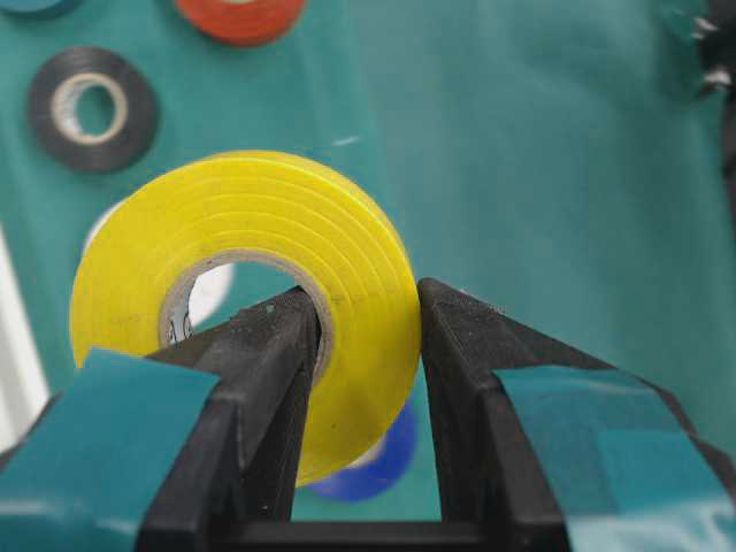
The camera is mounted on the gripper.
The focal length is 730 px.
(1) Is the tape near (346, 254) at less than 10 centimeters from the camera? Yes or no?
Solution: no
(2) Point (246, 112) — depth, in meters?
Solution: about 0.416 meters
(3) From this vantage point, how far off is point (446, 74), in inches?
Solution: about 16.7 inches
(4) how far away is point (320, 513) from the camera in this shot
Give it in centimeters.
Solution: about 42.3 centimeters
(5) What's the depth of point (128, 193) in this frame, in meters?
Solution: about 0.416 meters
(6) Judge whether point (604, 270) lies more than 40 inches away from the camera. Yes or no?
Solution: no
